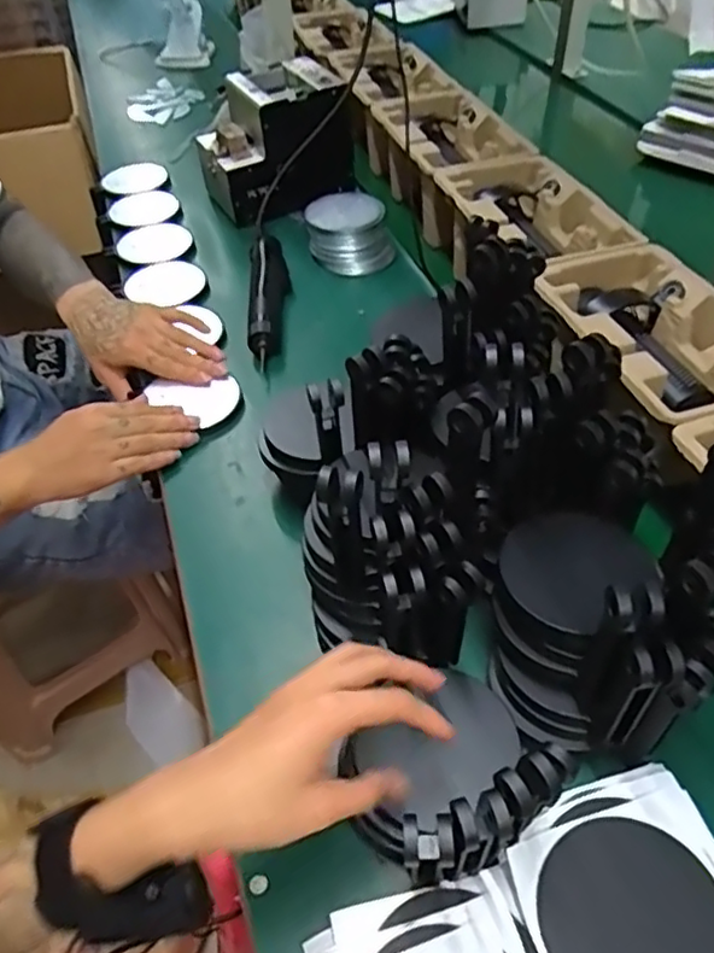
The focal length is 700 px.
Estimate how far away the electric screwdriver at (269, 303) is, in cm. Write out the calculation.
Edges: (270, 234), (263, 372)
Actual span parallel to the image plane ≈ 15.9 cm
Span in pixels = √((270 − 263)² + (372 − 234)²) = 138 px
Distance = focal length × actual span / span in pixels = 700 × 15.9 / 138 = 80.7 cm
